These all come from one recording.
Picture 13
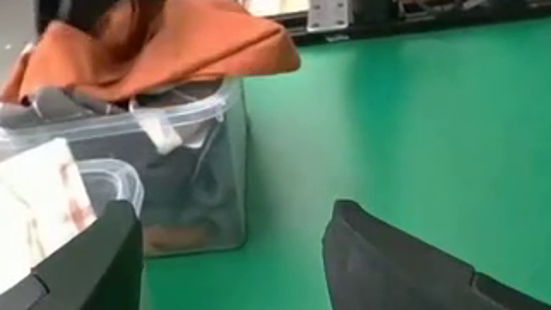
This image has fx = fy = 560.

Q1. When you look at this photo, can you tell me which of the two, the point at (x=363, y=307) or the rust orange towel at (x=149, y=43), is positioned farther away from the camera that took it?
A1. The rust orange towel at (x=149, y=43)

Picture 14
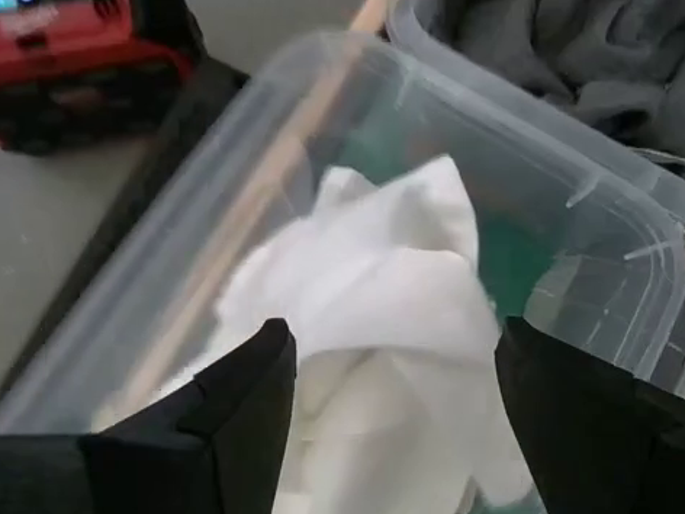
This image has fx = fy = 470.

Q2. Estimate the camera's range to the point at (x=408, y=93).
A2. 20.8 cm

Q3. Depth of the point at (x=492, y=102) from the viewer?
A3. 19.1 cm

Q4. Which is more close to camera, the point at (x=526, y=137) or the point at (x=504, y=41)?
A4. The point at (x=526, y=137)

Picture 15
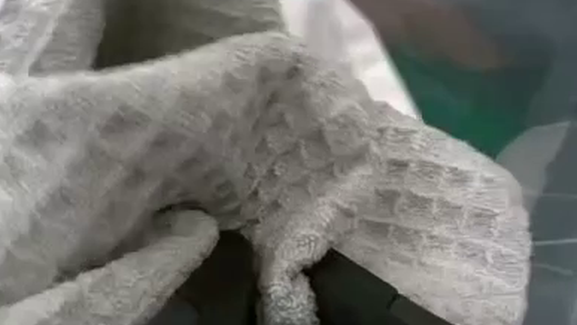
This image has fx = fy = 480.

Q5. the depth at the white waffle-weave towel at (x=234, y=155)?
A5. 9.2 cm

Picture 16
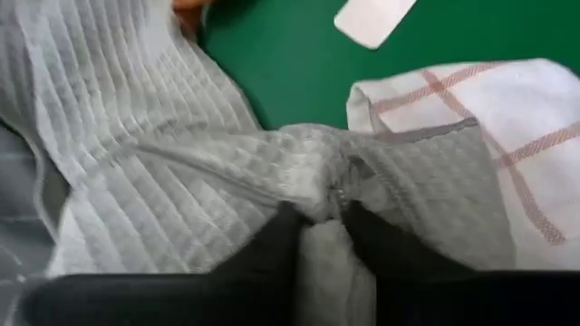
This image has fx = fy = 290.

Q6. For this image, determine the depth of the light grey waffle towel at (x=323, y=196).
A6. 10.0 cm

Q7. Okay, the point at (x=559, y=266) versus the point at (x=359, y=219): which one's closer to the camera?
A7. The point at (x=359, y=219)

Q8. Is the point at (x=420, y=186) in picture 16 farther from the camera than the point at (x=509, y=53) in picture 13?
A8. No

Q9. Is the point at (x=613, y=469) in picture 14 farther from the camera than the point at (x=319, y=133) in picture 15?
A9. No

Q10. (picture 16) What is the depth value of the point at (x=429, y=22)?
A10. 18.5 cm

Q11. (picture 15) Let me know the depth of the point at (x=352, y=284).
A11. 7.9 cm

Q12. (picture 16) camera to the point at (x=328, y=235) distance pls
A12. 8.9 cm

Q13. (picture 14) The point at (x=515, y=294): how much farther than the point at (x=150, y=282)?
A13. 13.2 cm

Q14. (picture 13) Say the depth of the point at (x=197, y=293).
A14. 43.0 cm

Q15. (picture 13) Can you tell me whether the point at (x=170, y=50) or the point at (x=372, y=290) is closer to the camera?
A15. The point at (x=372, y=290)

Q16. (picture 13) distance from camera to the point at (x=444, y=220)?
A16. 45.8 cm

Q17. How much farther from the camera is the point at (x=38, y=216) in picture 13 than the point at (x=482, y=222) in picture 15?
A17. 19.7 cm

